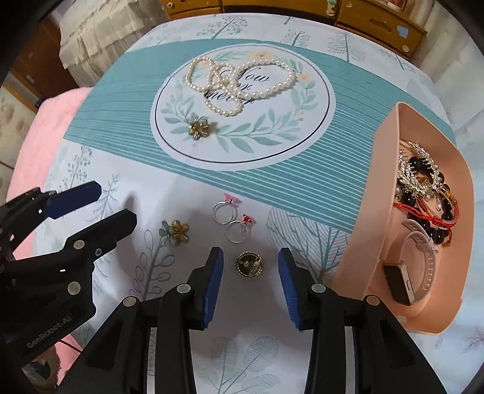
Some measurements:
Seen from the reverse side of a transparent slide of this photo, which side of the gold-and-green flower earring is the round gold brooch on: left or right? left
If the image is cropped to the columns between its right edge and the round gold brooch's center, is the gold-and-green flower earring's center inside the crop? no
